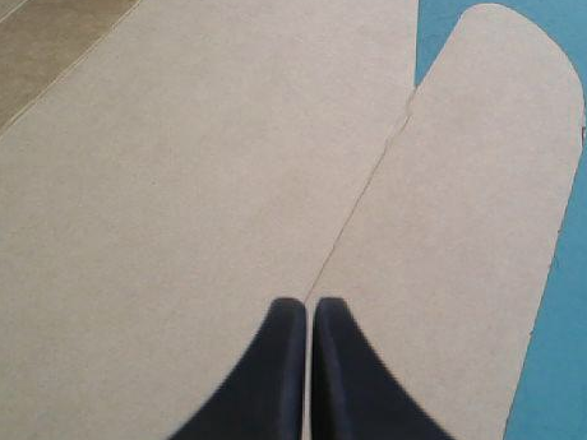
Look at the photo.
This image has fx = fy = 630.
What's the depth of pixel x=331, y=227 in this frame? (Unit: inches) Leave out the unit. 12.8
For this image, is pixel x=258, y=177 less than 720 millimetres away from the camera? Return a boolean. True
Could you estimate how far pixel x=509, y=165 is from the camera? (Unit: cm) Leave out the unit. 34.9
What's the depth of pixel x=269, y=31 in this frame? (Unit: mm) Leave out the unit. 412
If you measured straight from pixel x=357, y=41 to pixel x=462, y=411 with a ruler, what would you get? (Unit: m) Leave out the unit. 0.240
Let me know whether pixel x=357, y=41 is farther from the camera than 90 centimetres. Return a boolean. False
